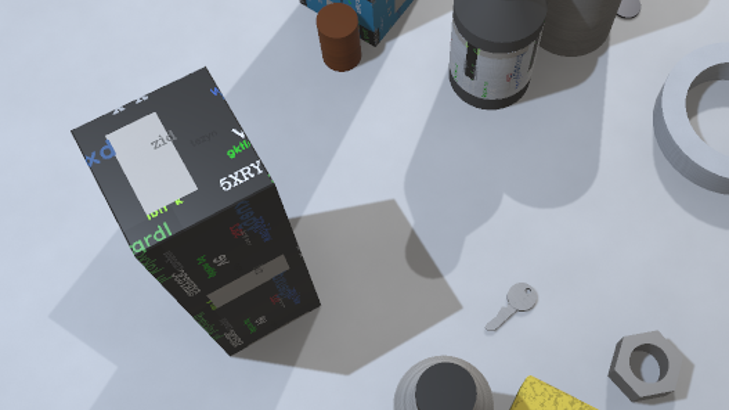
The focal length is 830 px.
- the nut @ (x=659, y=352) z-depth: 50.6 centimeters
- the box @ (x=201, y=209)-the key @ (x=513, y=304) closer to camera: The box
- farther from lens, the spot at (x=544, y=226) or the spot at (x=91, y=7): The spot at (x=91, y=7)
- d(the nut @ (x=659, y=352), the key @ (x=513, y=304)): 9.6 centimeters
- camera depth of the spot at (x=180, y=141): 37.7 centimeters
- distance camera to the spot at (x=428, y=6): 63.1 centimeters
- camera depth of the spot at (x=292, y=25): 63.0 centimeters
